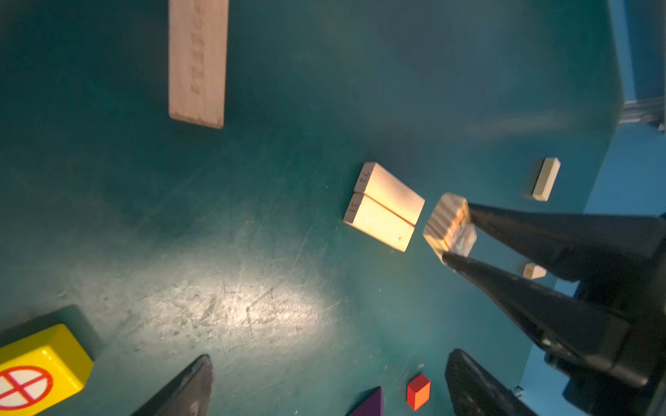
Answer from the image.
[request] can u tell if the purple block is left or right of gripper
A) left B) right
[reply] B)
[request] What's the depth to the yellow cube seen at [63, 369]?
A) 43.9 centimeters B) 11.0 centimeters C) 5.5 centimeters D) 22.0 centimeters
[reply] B)
[request] Left or right of the claw is the yellow cube seen at [63, 369]?
A) right B) left
[reply] B)
[request] What is the depth gap between the gripper fingertips and the purple block, along the approach direction only?
A) 33.0 centimeters B) 18.0 centimeters C) 9.8 centimeters
[reply] C)
